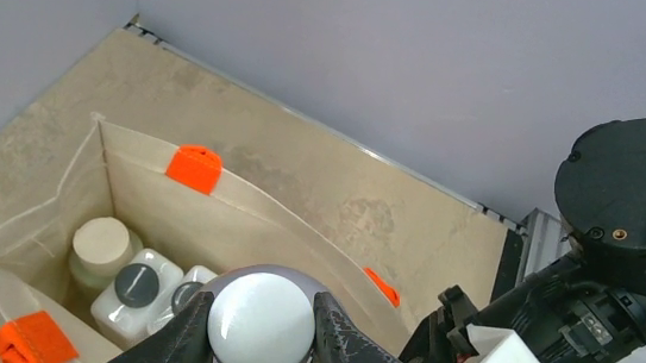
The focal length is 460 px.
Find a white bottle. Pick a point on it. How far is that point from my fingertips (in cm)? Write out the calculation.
Where the fingertips would meet: pixel (265, 302), depth ≈ 14.8 cm
White bottle: pixel (133, 300), depth ≈ 37.4 cm
Ahead = object depth - fingertip depth = 37.4 - 14.8 = 22.6 cm
Right of the fingertips ≈ -11.9 cm
Down from the fingertips ≈ 3.7 cm
Total distance = √(ahead² + right² + down²) = √(22.6² + (-11.9)² + 3.7²) = 25.8 cm
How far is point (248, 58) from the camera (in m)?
0.76
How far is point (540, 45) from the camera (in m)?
0.54
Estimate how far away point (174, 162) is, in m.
0.36
